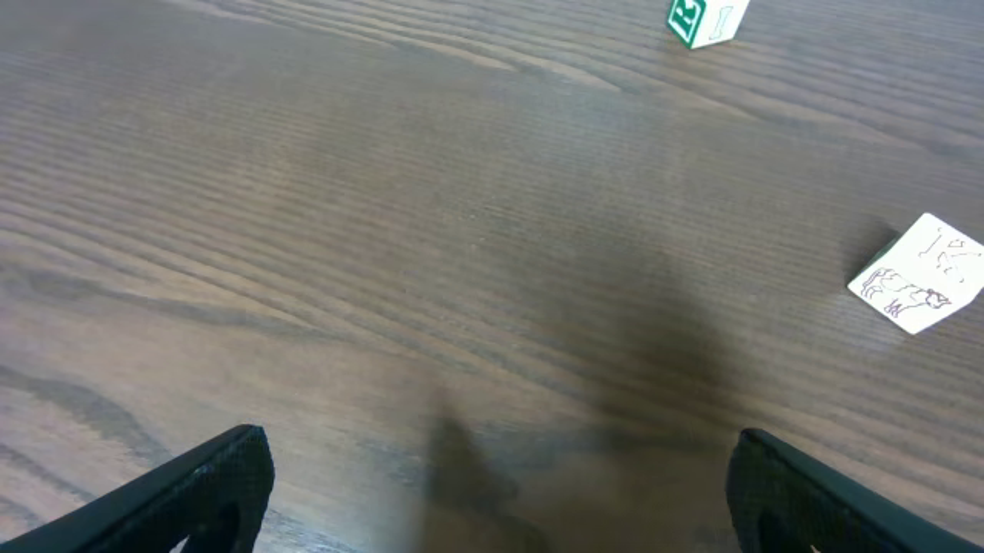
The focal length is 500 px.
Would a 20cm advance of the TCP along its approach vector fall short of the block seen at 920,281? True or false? false
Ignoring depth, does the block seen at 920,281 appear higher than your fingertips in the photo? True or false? true
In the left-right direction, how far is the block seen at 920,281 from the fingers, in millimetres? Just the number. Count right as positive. 163
